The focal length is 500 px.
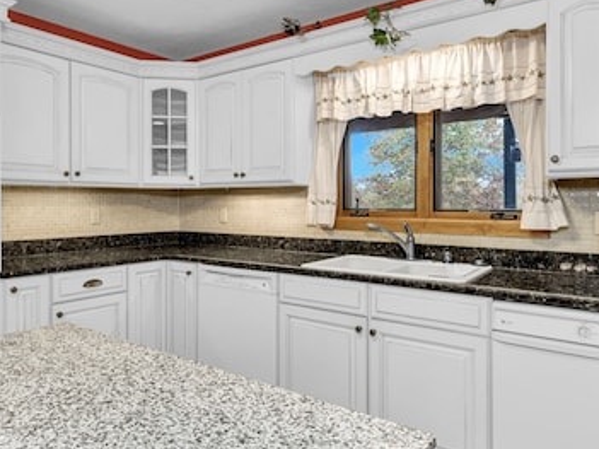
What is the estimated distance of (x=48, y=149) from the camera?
2.87m

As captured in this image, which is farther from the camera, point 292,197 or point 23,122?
point 292,197

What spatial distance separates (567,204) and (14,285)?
2716mm

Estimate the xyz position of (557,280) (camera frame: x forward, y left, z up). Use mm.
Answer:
(2170, -1085, -233)

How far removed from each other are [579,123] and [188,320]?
2351mm

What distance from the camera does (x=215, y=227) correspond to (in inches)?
152

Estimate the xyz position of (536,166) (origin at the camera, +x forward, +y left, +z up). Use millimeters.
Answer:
(2391, -1114, 278)

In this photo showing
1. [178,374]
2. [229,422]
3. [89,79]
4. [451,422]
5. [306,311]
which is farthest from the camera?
[89,79]

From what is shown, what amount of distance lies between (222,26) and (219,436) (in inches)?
113

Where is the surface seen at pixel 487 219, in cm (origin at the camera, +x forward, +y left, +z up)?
(265, -98, 3)

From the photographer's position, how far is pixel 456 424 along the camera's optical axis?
84.4 inches

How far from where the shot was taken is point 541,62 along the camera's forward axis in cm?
232

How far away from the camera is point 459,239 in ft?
8.96

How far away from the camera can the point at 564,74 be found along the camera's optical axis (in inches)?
83.1

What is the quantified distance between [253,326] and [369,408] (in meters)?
0.78

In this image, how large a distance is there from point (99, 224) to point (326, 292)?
190 cm

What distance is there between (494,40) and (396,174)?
2.98 ft

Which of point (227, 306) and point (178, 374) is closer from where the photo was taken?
point (178, 374)

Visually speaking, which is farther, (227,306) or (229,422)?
(227,306)

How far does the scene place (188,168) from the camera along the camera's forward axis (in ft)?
11.3

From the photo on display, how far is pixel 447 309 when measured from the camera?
6.96ft

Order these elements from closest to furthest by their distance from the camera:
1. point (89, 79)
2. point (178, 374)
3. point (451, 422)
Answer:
point (178, 374)
point (451, 422)
point (89, 79)

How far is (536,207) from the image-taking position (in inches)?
93.9
